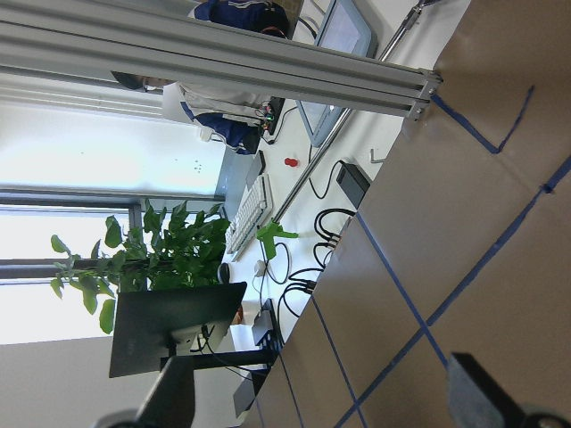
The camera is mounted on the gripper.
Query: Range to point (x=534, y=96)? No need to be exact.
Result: 44 centimeters
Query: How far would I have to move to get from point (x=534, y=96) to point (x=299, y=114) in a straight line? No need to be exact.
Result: 73 centimeters
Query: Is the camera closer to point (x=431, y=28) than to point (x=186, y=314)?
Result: yes
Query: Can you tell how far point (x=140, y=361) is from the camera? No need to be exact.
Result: 118 centimeters
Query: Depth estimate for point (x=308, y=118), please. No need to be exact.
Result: 102 centimeters
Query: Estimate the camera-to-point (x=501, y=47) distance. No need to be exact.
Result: 48 centimeters
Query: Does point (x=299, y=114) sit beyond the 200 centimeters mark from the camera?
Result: no
